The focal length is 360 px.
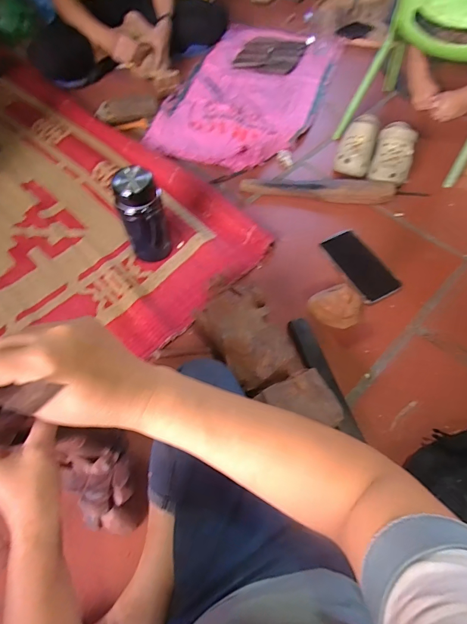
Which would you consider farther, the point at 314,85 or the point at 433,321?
the point at 314,85

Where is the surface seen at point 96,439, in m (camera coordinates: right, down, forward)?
(-0.188, 0.174, 0.490)

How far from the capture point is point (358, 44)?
4.261 feet

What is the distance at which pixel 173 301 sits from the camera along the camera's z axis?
81.1 centimetres

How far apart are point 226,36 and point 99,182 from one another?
0.808 metres

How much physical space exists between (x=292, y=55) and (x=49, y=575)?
1.540 metres

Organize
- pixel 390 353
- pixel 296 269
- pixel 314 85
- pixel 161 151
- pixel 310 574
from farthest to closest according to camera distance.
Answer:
1. pixel 314 85
2. pixel 161 151
3. pixel 296 269
4. pixel 390 353
5. pixel 310 574

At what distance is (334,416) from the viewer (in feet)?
1.907

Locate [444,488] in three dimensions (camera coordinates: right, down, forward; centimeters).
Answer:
(31.4, 26.2, 53.3)

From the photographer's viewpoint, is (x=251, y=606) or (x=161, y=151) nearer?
(x=251, y=606)

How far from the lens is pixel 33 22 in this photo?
1274 mm

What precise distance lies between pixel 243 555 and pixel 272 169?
0.922m

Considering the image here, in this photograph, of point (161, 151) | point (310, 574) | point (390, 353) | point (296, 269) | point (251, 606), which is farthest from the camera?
point (161, 151)

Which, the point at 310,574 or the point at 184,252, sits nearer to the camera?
the point at 310,574

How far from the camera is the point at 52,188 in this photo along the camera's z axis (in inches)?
38.42

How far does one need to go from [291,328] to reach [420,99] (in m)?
0.938

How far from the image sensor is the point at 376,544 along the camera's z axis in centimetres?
22.1

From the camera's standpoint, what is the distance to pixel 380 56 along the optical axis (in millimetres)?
953

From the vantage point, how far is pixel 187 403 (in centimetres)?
26.9

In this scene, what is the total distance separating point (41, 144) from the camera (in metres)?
1.071

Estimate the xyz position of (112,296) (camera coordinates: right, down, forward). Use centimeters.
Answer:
(-27.8, -3.5, 82.3)

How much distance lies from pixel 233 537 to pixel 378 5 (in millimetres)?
1865

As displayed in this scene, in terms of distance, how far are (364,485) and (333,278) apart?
0.606 meters
